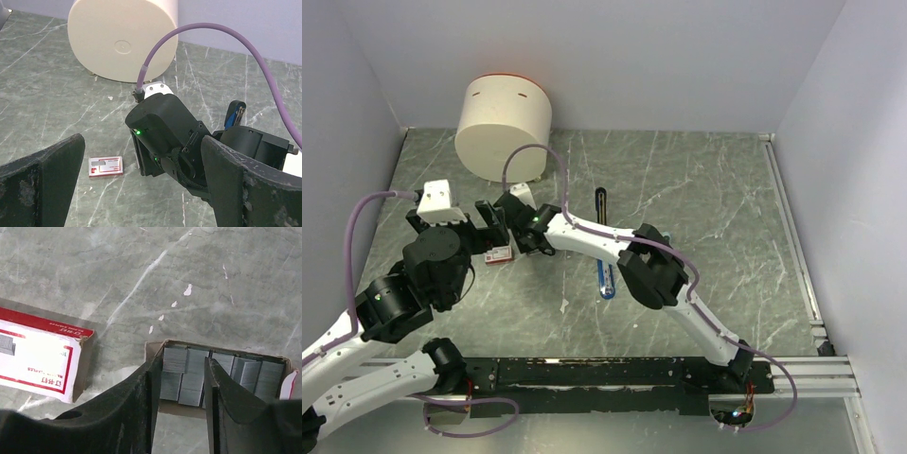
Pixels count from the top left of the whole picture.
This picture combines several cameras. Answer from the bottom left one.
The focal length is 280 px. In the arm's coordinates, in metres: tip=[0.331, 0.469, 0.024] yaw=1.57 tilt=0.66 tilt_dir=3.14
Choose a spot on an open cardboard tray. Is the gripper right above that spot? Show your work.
Open cardboard tray: pixel (285, 373)
Where the gripper would land: (182, 359)
Gap right in the picture ≈ 0.059 m
Gap up in the picture ≈ -0.008 m
Picture right, in the arm's axes = (cos(yaw), sin(yaw)) = (cos(1.57), sin(1.57)) = (0.001, 1.000)
Picture up, in the arm's axes = (-sin(yaw), cos(yaw)) = (-1.000, 0.001)
Move = gap right * picture right + gap up * picture up = 0.059 * (0.001, 1.000) + (-0.008) * (-1.000, 0.001) = (0.008, 0.059) m
Target = tip + move = (0.331, 0.469) + (0.008, 0.059) = (0.339, 0.528) m
Distance to move = sqrt(0.008^2 + 0.059^2) = 0.060 m
Lined up (within 0.02 m)? 0.060 >= 0.02, so no
